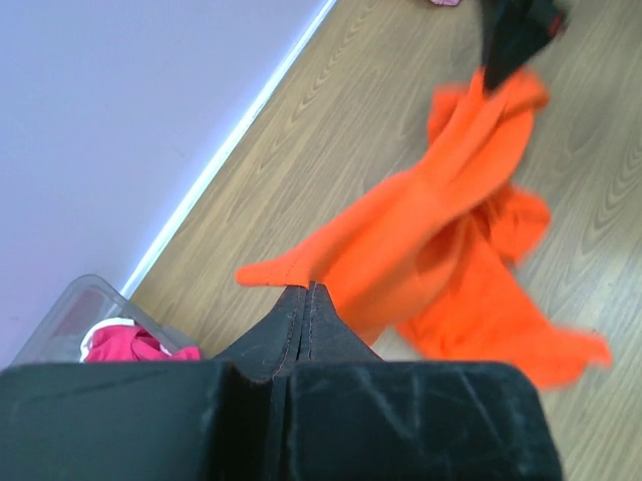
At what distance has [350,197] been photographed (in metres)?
0.569

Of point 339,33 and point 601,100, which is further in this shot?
point 339,33

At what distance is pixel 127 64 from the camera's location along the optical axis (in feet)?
1.514

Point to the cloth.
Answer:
[421, 230]

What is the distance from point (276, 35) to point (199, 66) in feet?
0.513

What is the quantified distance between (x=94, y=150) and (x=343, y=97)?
363 millimetres

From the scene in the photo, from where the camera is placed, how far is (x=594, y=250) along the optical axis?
472mm

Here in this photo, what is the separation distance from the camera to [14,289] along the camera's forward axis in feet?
1.594

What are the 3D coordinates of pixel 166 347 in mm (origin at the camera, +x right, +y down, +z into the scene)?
(-194, 124, 480)

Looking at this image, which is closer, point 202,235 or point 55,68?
point 55,68

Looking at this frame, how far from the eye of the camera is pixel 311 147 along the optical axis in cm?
60.8

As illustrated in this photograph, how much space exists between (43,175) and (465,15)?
632mm

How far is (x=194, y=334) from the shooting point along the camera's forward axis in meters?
0.571

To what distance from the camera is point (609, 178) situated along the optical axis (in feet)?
1.607

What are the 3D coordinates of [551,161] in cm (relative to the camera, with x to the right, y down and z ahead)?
(30.0, -11.1, 51.3)

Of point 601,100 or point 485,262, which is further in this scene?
point 601,100

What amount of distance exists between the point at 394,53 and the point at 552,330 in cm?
46.2

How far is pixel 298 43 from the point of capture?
0.665 metres
